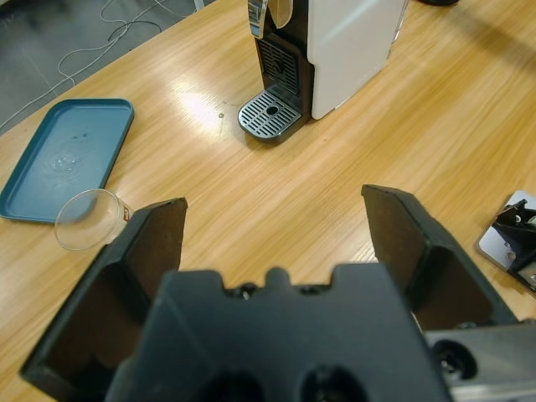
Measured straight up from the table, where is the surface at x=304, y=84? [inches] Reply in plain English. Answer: It's 2.9 inches up.
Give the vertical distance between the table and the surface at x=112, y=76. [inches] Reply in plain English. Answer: It's 0.0 inches up.
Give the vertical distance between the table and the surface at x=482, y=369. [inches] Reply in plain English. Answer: It's 10.0 inches up.
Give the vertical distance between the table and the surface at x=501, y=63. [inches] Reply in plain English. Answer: It's 0.0 inches up.
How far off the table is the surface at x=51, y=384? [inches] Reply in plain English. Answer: Its height is 9.9 inches.
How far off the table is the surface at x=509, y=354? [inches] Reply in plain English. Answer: Its height is 10.0 inches.
